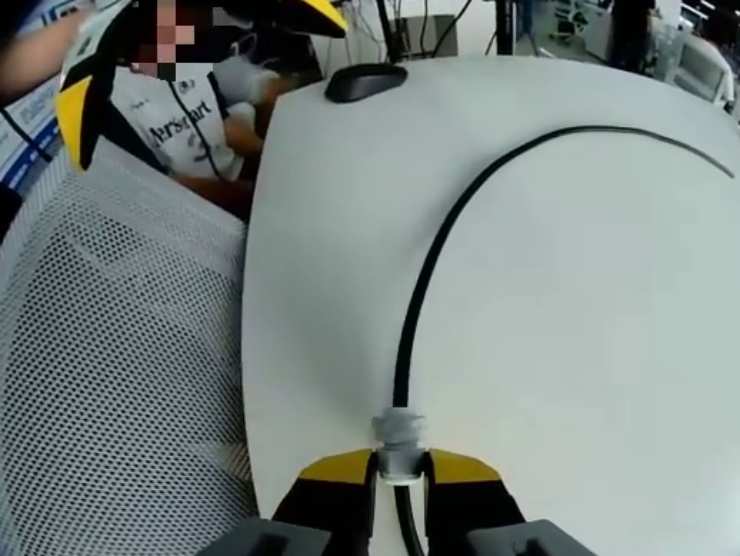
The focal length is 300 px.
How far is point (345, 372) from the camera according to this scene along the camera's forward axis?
15.0cm

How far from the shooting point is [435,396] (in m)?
0.134

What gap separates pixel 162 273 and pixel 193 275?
2.5 cm

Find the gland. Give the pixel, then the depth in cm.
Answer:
(399, 439), 9.9 cm

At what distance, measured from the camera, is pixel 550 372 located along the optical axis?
0.125m

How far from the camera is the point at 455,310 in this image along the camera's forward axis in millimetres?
154

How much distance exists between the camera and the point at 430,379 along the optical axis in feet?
0.454

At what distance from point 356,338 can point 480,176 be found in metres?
0.141

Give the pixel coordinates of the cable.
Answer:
(409,323)

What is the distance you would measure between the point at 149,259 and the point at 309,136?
196mm

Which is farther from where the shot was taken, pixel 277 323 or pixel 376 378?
pixel 277 323

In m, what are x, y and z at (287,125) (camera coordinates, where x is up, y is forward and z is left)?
(0.179, 0.312, 0.097)

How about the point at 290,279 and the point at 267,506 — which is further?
the point at 290,279

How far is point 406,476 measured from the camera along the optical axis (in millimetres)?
92

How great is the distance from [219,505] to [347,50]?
1.814 m

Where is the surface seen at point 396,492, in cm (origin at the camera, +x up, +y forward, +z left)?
(-9.7, 11.2, -1.1)

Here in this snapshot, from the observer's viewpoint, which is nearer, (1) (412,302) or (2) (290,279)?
(1) (412,302)

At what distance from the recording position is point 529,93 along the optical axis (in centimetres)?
26.8

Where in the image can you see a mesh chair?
(106, 420)

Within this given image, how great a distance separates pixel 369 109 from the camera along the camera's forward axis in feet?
0.951
